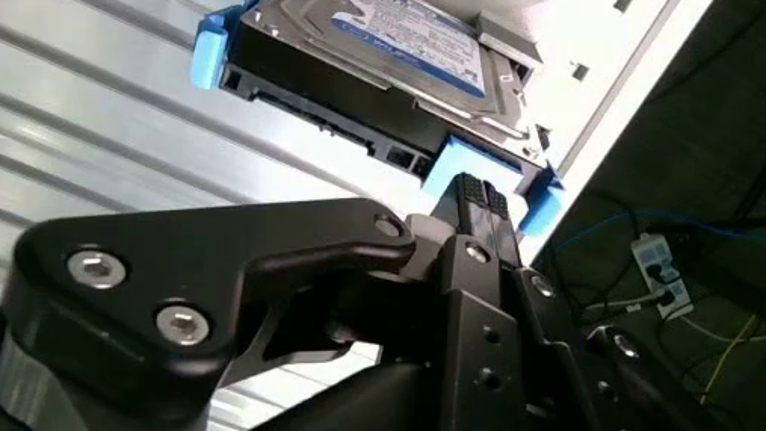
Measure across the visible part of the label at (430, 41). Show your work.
Real size ≈ 5.7 cm
Edge pixels: (350, 1), (481, 66)
Size in pixels = √((481 - 350)² + (66 - 1)²) = 146 px
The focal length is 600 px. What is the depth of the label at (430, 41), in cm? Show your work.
Depth = focal length · real size / size in pixels = 600 · 5.7 / 146 = 23.4 cm
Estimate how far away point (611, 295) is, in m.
1.397
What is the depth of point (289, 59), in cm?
17.1
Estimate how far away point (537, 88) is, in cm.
32.8
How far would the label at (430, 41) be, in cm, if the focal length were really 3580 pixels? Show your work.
Depth = focal length · real size / size in pixels = 3580 · 5.7 / 146 = 139.8 cm
